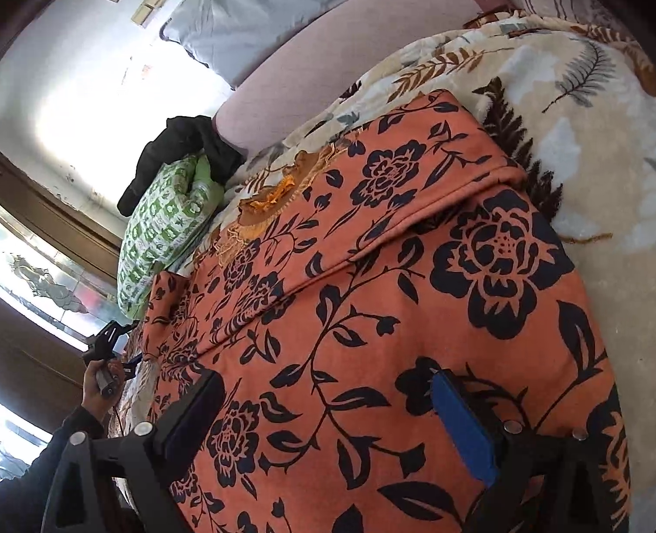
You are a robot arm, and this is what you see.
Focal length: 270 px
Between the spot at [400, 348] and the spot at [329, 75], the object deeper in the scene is the spot at [329, 75].
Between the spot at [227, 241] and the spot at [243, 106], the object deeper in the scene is the spot at [243, 106].
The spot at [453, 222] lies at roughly 14.4 centimetres from the camera.
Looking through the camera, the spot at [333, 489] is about 9.4 centimetres away.
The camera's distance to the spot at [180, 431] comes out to 6.4 centimetres.
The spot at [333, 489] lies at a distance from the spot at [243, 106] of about 65.0 centimetres.
